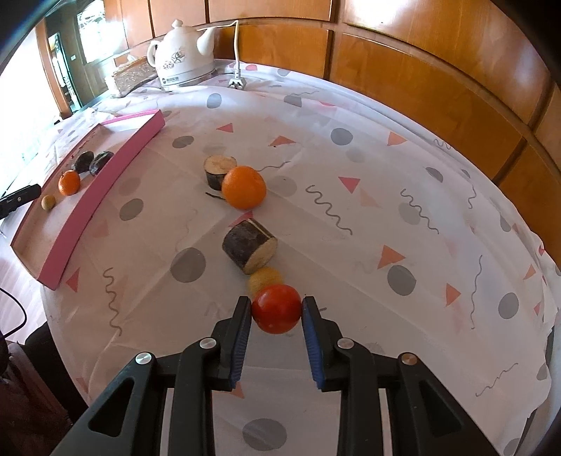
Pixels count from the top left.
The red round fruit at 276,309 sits 4 in from the camera.
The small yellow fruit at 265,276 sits 6 in from the camera.
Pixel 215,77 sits 16 in from the camera.
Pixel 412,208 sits 8 in from the camera.
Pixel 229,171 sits 8 in from the camera.
